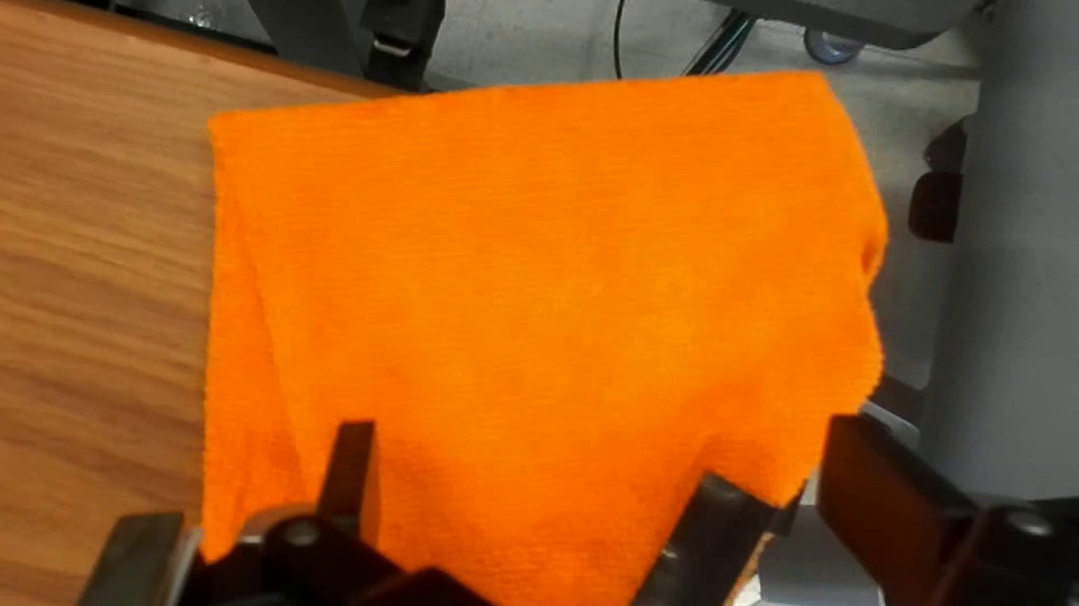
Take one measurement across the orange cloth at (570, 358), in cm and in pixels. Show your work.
Physical span ≈ 16.8 cm
Edges: (207, 374), (878, 345)
Apparent span = √((878 − 207)² + (374 − 345)²) = 672 px
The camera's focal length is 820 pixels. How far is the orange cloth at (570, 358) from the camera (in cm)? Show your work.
Depth = focal length × physical span ÷ apparent span = 820 × 16.8 ÷ 672 = 20.5 cm
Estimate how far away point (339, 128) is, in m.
0.204
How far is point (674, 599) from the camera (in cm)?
20.1
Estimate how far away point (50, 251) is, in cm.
21.2
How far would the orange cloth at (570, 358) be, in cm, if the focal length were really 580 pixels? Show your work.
Depth = focal length × physical span ÷ apparent span = 580 × 16.8 ÷ 672 = 14.5 cm
